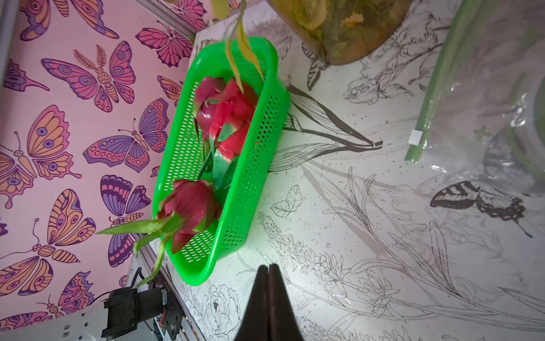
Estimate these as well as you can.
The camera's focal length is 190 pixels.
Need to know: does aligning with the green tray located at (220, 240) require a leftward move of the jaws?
Yes
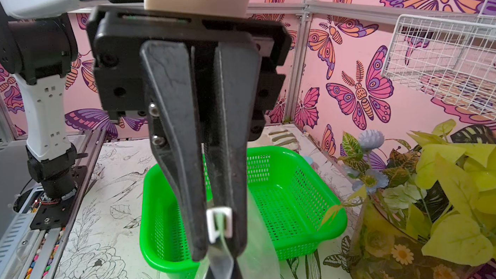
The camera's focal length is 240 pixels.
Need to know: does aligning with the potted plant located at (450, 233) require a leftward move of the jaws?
No
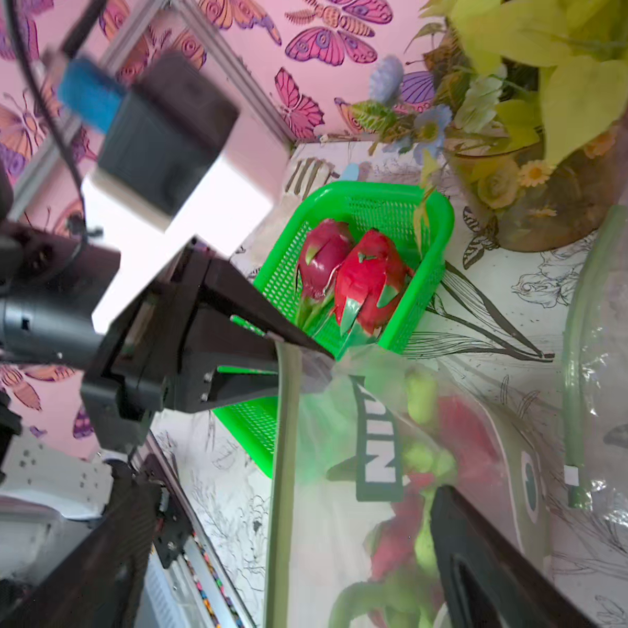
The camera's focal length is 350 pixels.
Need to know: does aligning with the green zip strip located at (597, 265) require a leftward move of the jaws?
No
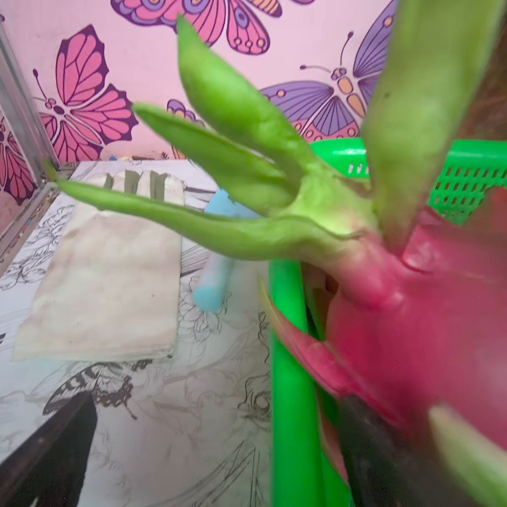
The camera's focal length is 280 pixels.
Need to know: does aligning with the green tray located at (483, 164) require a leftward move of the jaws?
No
